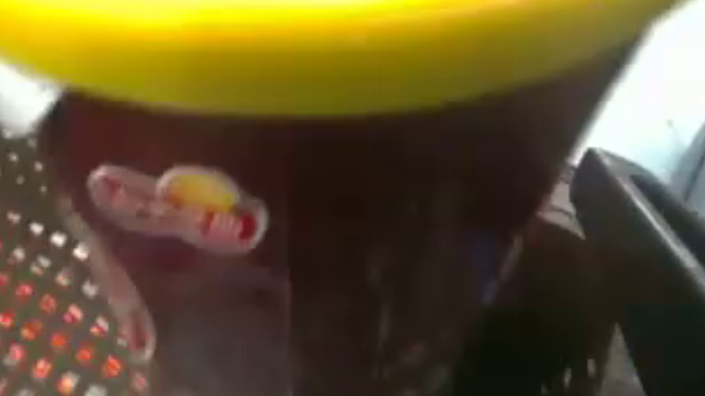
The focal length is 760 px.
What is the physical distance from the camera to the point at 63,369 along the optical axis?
27.7 cm

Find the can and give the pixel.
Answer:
[289, 272]

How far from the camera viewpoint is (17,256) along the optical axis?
0.975 feet

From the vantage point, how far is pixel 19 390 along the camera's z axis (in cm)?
27.1

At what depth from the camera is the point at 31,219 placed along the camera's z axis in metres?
0.30

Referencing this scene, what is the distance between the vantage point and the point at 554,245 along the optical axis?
0.667ft

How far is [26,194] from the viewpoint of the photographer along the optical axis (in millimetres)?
288
